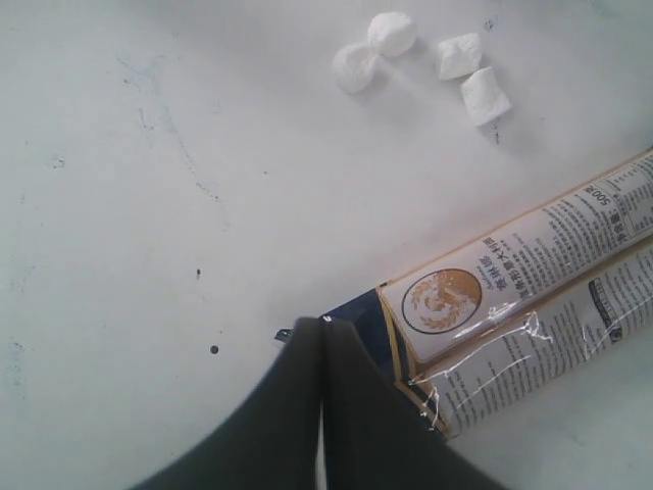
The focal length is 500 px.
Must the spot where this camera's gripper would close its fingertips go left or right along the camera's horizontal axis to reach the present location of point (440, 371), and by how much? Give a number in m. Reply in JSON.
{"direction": "right", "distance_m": 0.059}

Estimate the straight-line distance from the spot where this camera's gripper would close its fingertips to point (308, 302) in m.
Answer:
0.163

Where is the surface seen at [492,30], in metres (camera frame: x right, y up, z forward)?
(0.103, 0.119, 0.312)

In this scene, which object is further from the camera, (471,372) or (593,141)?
(593,141)

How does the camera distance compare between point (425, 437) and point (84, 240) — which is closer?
point (425, 437)

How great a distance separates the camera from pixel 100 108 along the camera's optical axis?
0.279m

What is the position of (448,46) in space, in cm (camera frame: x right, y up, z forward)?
(7.1, 10.3, 29.4)

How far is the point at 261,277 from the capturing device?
28.1 cm

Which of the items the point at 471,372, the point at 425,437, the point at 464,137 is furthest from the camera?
the point at 464,137

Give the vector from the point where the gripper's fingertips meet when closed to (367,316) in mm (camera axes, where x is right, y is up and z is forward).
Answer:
(23, -17, 143)

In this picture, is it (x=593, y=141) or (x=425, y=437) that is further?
(x=593, y=141)

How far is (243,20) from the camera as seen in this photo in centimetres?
29.4

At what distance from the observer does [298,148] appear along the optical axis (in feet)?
0.953

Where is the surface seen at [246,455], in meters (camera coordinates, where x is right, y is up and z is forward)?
(-0.010, -0.030, 0.065)

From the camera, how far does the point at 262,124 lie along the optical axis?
11.40 inches

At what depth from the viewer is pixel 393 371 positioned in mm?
256

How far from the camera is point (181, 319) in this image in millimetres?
274

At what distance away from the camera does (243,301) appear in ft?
0.913

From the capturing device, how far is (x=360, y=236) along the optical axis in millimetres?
290

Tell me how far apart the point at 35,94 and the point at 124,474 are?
0.207 m

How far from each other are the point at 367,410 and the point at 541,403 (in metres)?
0.255

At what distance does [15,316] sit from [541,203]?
11.80 inches

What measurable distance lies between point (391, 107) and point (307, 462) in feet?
0.847

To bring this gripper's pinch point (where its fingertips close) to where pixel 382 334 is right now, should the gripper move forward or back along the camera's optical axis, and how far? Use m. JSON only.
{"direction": "forward", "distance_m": 0.140}

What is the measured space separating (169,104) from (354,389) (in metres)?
0.239

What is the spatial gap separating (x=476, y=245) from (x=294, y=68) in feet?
0.478

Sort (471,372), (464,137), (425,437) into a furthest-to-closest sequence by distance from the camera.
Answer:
(464,137)
(471,372)
(425,437)
